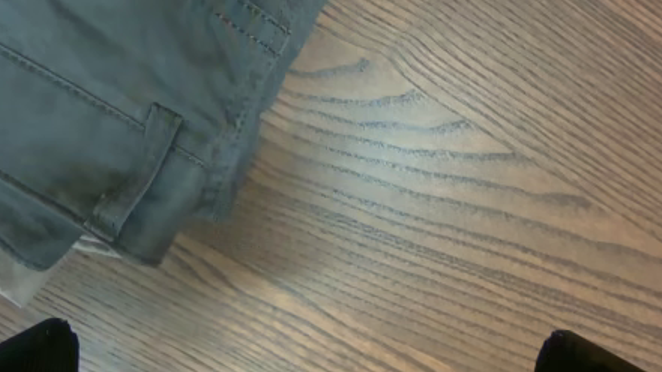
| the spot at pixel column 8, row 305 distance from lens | 233 millimetres. |
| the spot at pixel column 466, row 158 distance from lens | 259 millimetres. |
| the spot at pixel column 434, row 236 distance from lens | 262 millimetres. |
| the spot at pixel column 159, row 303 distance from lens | 245 millimetres. |
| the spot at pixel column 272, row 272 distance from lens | 252 millimetres. |
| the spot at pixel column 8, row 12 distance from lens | 148 millimetres. |
